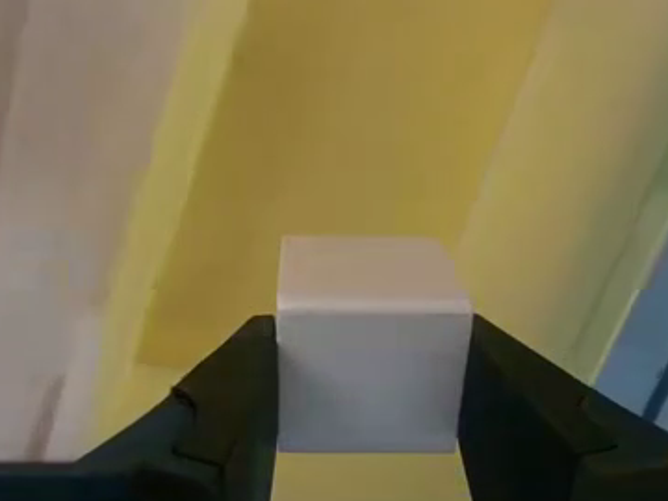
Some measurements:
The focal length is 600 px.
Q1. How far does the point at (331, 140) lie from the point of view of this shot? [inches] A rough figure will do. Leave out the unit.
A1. 7

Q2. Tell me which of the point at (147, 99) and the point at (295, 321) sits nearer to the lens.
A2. point at (295, 321)

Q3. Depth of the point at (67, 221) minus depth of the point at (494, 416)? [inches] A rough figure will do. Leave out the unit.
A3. 3

